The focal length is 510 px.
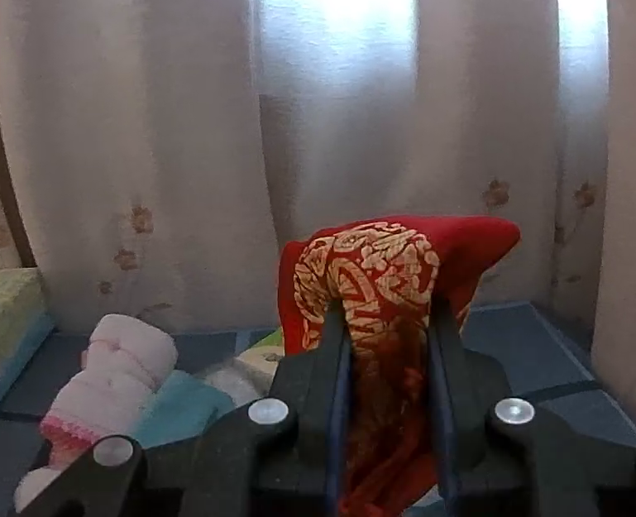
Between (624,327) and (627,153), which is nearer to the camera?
(627,153)

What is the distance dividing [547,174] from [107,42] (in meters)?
0.298

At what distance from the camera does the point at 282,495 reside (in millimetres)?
69

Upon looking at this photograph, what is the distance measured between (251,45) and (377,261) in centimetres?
21.3

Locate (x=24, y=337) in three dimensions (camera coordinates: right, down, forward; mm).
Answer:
(-210, 62, 319)

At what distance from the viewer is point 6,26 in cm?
26.6

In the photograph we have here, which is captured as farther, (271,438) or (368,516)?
(368,516)

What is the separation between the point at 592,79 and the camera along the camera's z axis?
288mm

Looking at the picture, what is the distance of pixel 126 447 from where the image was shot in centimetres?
7.3

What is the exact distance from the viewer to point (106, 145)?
305 millimetres

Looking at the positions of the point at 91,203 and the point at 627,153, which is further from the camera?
the point at 91,203

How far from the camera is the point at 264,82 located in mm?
294

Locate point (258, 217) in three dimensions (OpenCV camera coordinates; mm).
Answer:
(-38, -26, 327)

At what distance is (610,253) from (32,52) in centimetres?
37.6

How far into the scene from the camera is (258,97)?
29.1 cm

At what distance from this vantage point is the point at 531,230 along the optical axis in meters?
0.335

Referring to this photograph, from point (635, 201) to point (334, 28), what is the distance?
19.8cm

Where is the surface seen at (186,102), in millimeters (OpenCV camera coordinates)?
(-81, -90, 289)

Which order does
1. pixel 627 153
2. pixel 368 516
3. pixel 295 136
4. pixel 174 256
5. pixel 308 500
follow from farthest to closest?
pixel 174 256 → pixel 295 136 → pixel 627 153 → pixel 368 516 → pixel 308 500

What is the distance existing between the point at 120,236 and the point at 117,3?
0.155m

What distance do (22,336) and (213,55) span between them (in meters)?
0.234

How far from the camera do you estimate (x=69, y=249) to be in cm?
34.3

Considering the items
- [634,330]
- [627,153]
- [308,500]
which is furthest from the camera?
[634,330]
